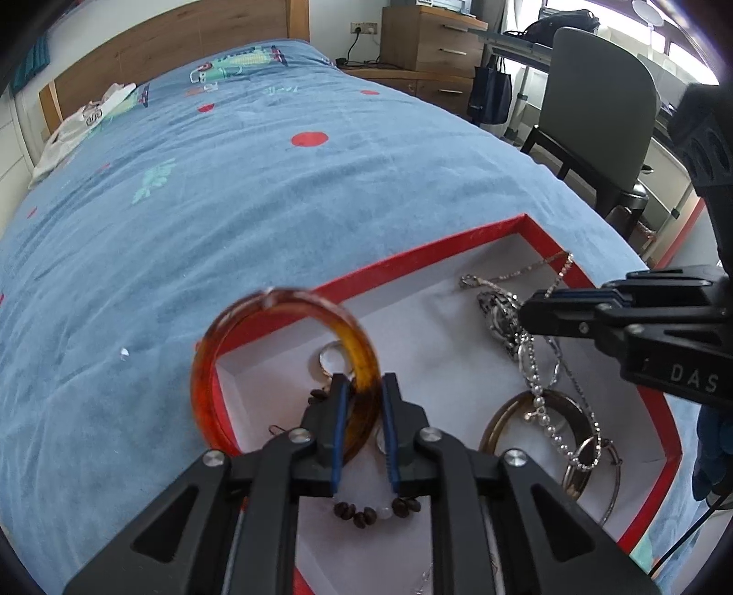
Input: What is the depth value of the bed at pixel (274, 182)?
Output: ~22.3cm
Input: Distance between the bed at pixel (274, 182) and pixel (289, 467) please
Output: ~22.9cm
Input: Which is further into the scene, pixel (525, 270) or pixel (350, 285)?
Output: pixel (525, 270)
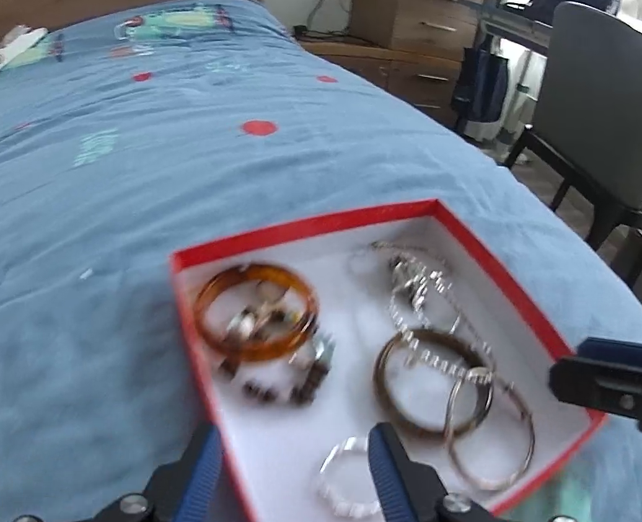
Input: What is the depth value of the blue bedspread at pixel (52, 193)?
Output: ~31.2cm
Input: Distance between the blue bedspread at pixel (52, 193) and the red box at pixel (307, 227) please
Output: ~27.0cm
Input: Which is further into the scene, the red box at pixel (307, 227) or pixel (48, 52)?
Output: pixel (48, 52)
